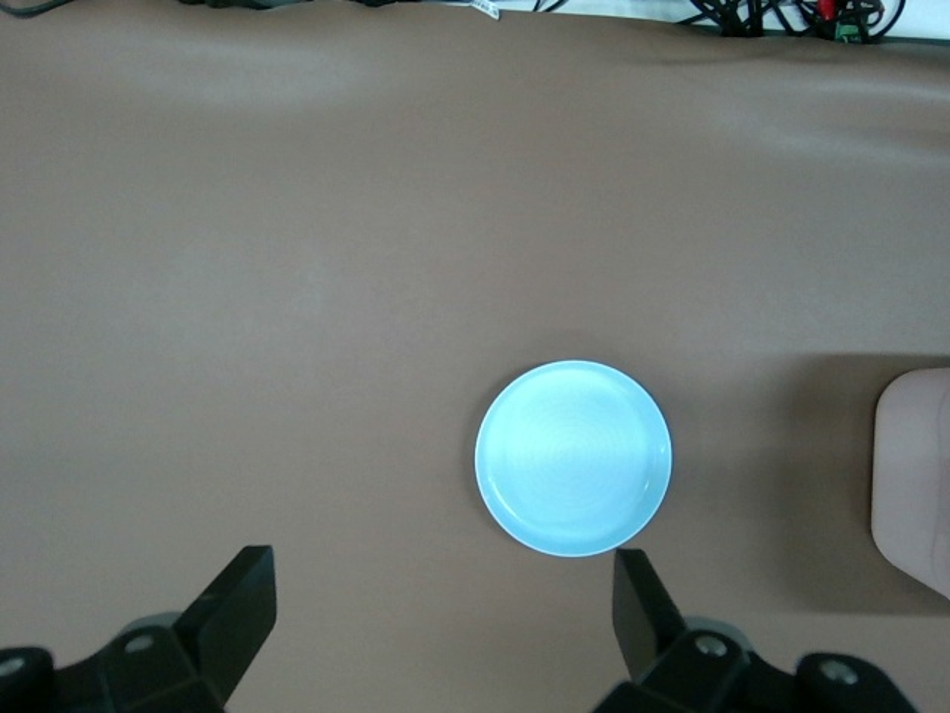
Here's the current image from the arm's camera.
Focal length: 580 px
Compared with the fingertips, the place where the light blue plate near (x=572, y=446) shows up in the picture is higher.
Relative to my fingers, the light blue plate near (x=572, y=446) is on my right.
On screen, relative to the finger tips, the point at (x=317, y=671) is lower.
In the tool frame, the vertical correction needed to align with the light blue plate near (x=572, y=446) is 5.3 cm down.
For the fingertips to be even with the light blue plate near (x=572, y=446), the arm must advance 39.0 cm.
